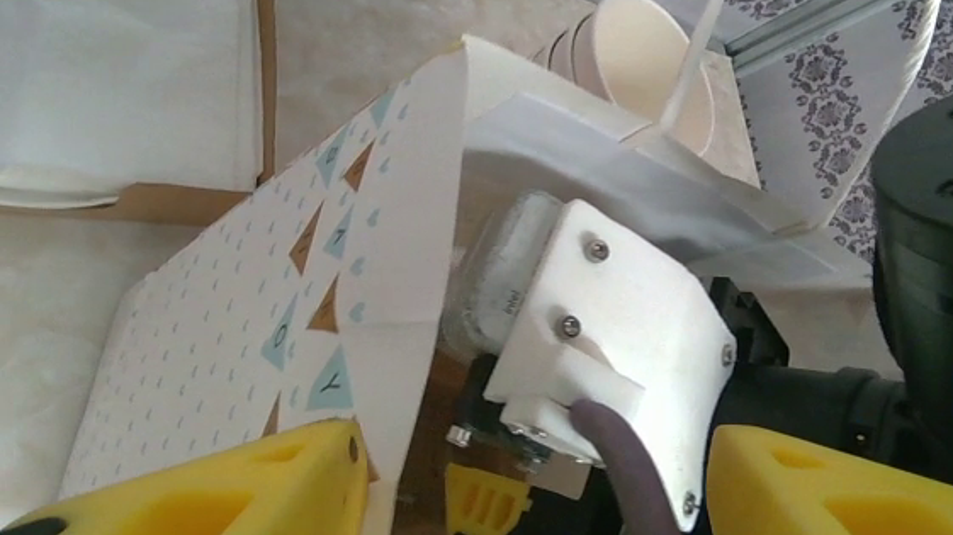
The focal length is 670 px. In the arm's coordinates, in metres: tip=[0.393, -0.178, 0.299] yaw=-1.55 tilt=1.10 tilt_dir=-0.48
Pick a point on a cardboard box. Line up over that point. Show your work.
Cardboard box: pixel (145, 201)
Where the gripper would land: (85, 496)
Gap right in the picture ≈ -0.014 m (as if seen from straight overhead; perspective puts the point's pixel right of the landing spot)
Gap up in the picture ≈ 0.123 m
Picture right, in the arm's axes = (cos(yaw), sin(yaw)) = (cos(-1.55), sin(-1.55)) = (0.021, -1.000)
Picture up, in the arm's axes = (-sin(yaw), cos(yaw)) = (1.000, 0.021)
Move = gap right × picture right + gap up × picture up = -0.014 × (0.021, -1.000) + 0.123 × (1.000, 0.021) = (0.123, 0.017) m
Goal = tip + move = (0.393, -0.178) + (0.123, 0.017) = (0.516, -0.161) m
Length of the move = √(0.123² + 0.017²) = 0.124 m
Lined up to begin with (within 0.02 m)? 0.124 ≥ 0.02, so no
